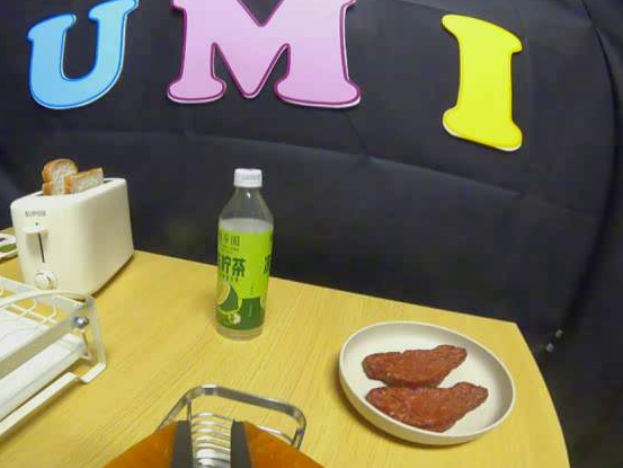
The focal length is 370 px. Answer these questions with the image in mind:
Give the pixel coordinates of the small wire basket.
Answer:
[261,408]

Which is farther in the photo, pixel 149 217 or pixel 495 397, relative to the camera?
pixel 149 217

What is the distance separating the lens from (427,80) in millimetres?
571

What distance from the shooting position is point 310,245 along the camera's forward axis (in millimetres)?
663

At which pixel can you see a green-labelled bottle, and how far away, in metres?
(245, 256), 0.370 metres

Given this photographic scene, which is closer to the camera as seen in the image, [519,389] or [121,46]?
[519,389]

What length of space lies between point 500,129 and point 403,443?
23.25 inches

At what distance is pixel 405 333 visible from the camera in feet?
1.380

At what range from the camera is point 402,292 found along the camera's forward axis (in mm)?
671

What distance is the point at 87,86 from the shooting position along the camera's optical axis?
609 millimetres

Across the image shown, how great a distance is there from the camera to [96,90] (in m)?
0.610

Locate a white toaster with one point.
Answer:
[73,234]

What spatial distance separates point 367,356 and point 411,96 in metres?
0.481

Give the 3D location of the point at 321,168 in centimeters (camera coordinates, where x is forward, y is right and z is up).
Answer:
(62.5, 2.1, 12.8)

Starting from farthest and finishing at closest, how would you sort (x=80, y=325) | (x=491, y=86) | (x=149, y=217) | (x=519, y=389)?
(x=149, y=217), (x=491, y=86), (x=519, y=389), (x=80, y=325)

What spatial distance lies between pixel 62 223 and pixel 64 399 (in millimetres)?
245

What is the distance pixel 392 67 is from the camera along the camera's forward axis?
22.41 inches

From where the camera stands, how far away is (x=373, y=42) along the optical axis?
559mm

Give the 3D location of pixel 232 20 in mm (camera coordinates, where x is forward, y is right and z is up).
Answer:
(557, -108, 451)

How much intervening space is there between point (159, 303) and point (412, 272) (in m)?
0.444

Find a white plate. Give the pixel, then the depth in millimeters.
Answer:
(429, 382), 335 millimeters
